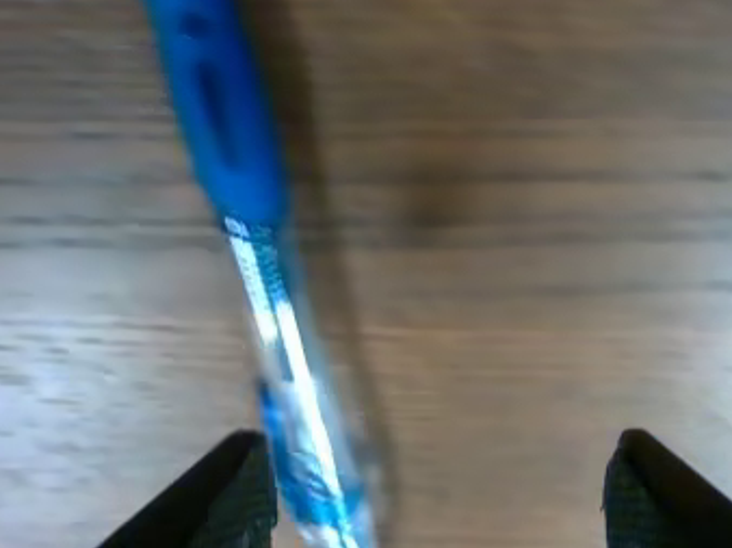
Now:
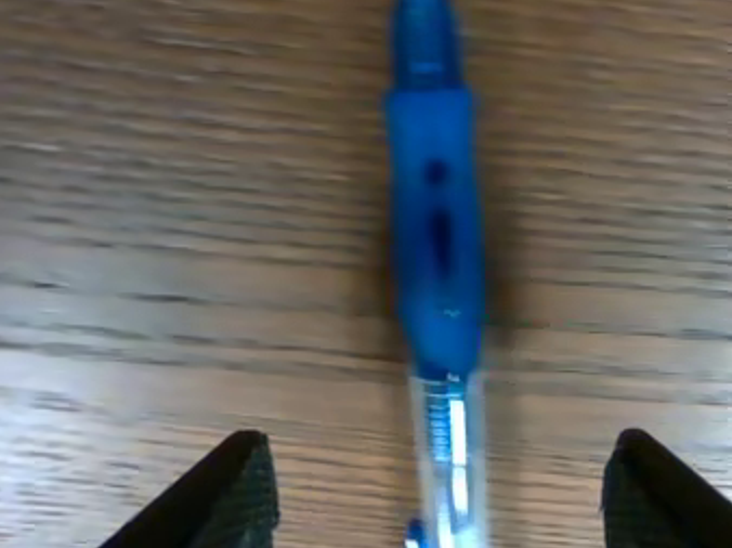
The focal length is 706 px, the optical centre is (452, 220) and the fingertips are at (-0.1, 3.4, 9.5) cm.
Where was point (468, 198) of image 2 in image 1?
[233, 48]
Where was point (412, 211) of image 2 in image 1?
[179, 70]
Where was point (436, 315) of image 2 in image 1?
[219, 167]
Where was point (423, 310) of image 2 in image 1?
[207, 163]
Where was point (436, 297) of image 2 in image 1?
[220, 155]
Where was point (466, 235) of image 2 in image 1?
[236, 85]
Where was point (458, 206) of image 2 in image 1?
[223, 60]
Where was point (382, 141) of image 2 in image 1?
[140, 2]
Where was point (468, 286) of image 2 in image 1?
[251, 142]
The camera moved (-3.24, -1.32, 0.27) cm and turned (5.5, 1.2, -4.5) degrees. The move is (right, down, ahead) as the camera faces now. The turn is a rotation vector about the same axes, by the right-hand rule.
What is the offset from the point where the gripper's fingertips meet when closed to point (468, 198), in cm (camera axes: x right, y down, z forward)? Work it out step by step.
In image 1: (233, 48)
Lens distortion: small
With the camera's turn undone = (233, 48) rotated by (-5.5, -1.2, 4.5) degrees = (233, 101)
Disparity in x = 233 - 468 = -235 px
Pixels from centre = 233 - 452 = -219 px
Depth = (focal length * move right - pixels from centre * move ahead) / disparity = (706 * (-3.24) - (-219) * 0.27) / (-235) = (-2287.44 - (-59.13)) / (-235) = -2228.31 / (-235) = 9.5 cm
Right of the camera = (x - centre x) * depth / focal length = (468 - 452) * 9.5 / 706 = 0.2 cm
Down from the camera = (y - centre y) * depth / focal length = (198 - 220) * 9.5 / 706 = -0.3 cm
From the fingertips = (right, down, depth) - fingertips = (0.2, -0.3, 9.5) - (-0.1, 3.4, 9.5) = (0.3, -3.7, 0.0) cm
Between the fingers? no
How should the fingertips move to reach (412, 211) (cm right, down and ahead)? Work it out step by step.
In image 1: (179, 70)
Lens distortion: small
With the camera's turn undone = (179, 70) rotated by (-5.5, -1.2, 4.5) degrees = (177, 117)
Disparity in x = 177 - 412 = -235 px
Pixels from centre = 177 - 452 = -275 px
Depth = (focal length * move right - pixels from centre * move ahead) / disparity = (706 * (-3.24) - (-275) * 0.27) / (-235) = (-2287.44 - (-74.25)) / (-235) = -2213.19 / (-235) = 9.4 cm
Right of the camera = (x - centre x) * depth / focal length = (412 - 452) * 9.4 / 706 = -0.5 cm
Down from the camera = (y - centre y) * depth / focal length = (211 - 220) * 9.4 / 706 = -0.1 cm
From the fingertips = (right, down, depth) - fingertips = (-0.5, -0.1, 9.4) - (-0.1, 3.4, 9.5) = (-0.4, -3.5, -0.1) cm
Between the fingers? no
